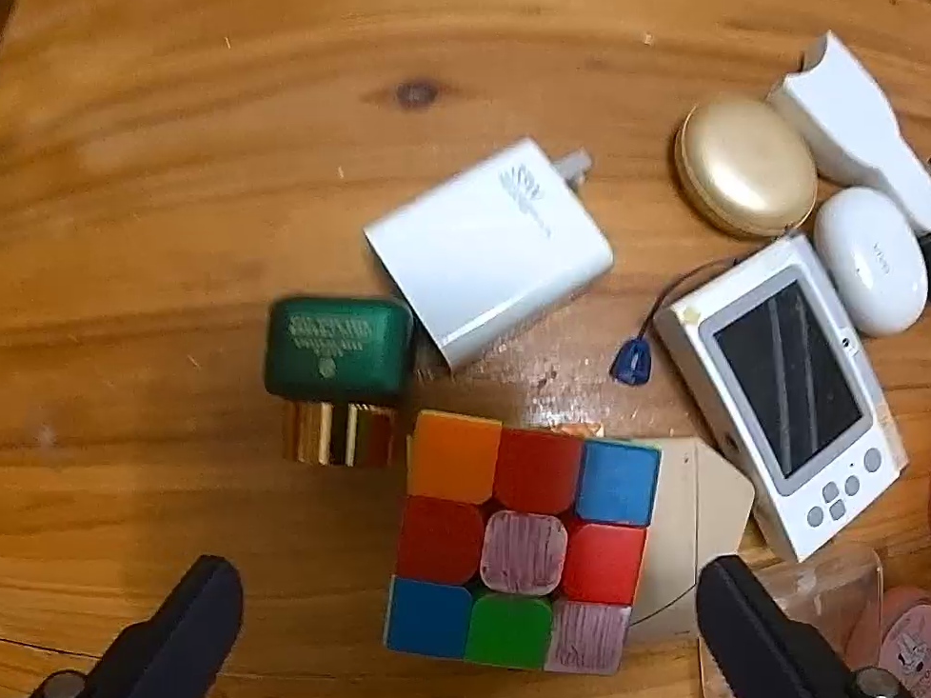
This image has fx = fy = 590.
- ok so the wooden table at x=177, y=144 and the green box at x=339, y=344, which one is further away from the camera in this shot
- The wooden table
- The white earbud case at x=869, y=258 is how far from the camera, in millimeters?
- Around 160 millimeters
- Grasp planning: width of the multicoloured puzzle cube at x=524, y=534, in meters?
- Around 0.053 meters
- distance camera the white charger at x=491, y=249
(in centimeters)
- Around 15.2 centimeters
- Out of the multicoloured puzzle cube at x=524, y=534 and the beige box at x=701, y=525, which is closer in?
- The multicoloured puzzle cube
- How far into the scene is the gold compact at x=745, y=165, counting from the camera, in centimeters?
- Around 16.6 centimeters
